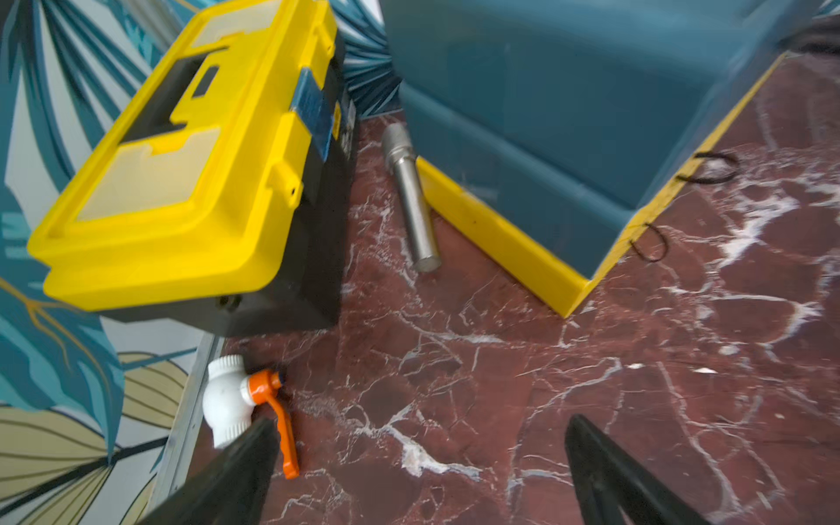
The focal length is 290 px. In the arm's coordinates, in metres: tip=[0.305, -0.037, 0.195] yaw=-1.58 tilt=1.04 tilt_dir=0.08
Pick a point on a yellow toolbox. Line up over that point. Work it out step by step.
Yellow toolbox: pixel (190, 172)
Where the gripper would land: (451, 446)
Gap right in the image ≈ -0.158 m
Gap up in the image ≈ 0.148 m
Image right, in the arm's axes = (cos(yaw), sin(yaw)) = (cos(-1.58), sin(-1.58)) = (-0.009, -1.000)
Image up, in the arm's axes = (-sin(yaw), cos(yaw)) = (1.000, -0.009)
Move = gap right * image right + gap up * image up = -0.158 * (-0.009, -1.000) + 0.148 * (1.000, -0.009) = (0.149, 0.157) m
Goal = tip + move = (0.305, -0.037) + (0.149, 0.157) = (0.454, 0.120) m
Distance to move = sqrt(0.149^2 + 0.157^2) = 0.216 m
Already lined up (within 0.02 m)? 0.216 >= 0.02, so no
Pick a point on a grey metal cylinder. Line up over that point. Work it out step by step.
Grey metal cylinder: pixel (412, 200)
Where the gripper would land: (451, 446)
Gap right in the image ≈ -0.029 m
Gap up in the image ≈ 0.236 m
Image right, in the arm's axes = (cos(yaw), sin(yaw)) = (cos(-1.58), sin(-1.58)) = (-0.009, -1.000)
Image up, in the arm's axes = (-sin(yaw), cos(yaw)) = (1.000, -0.009)
Move = gap right * image right + gap up * image up = -0.029 * (-0.009, -1.000) + 0.236 * (1.000, -0.009) = (0.236, 0.027) m
Goal = tip + move = (0.305, -0.037) + (0.236, 0.027) = (0.541, -0.010) m
Distance to move = sqrt(0.236^2 + 0.027^2) = 0.238 m
Already lined up (within 0.02 m)? 0.238 >= 0.02, so no
